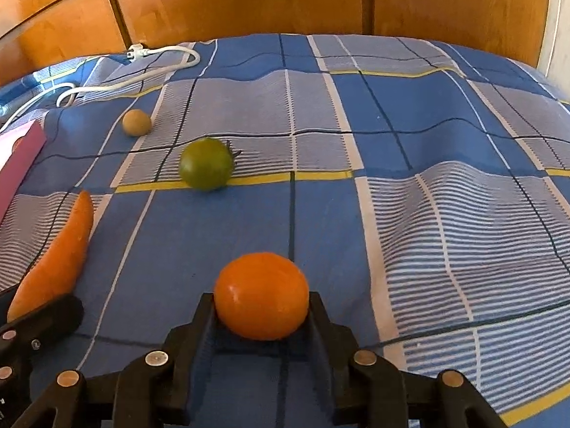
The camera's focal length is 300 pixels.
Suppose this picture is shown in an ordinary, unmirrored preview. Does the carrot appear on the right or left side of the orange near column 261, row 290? Left.
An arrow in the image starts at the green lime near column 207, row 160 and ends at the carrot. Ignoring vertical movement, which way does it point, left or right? Left.
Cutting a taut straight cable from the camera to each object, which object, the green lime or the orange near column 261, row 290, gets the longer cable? The green lime.
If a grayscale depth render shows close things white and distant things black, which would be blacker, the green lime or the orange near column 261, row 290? The green lime.
